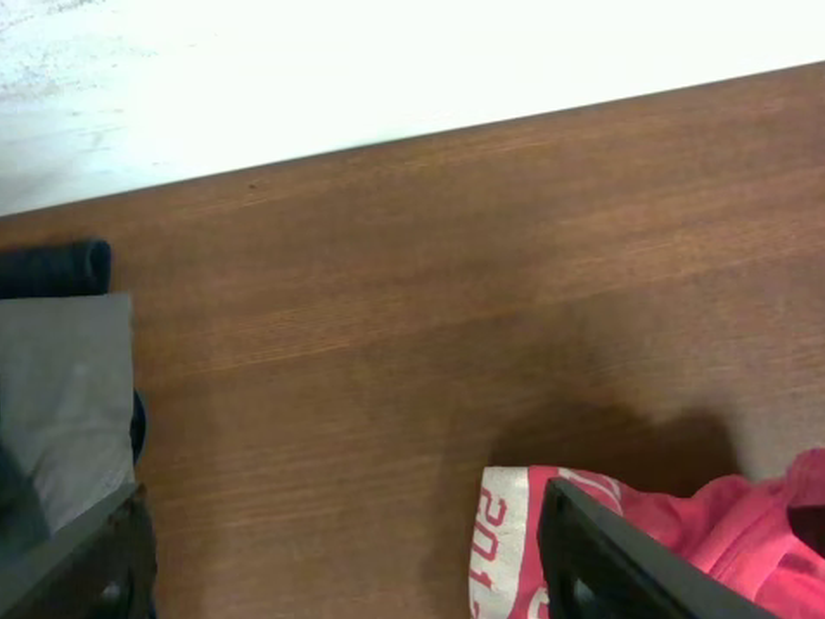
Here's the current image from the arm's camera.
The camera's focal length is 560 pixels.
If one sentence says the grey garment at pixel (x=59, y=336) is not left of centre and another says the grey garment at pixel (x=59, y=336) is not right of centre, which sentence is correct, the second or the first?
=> the second
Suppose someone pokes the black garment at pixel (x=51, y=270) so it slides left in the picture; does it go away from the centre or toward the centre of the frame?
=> away from the centre
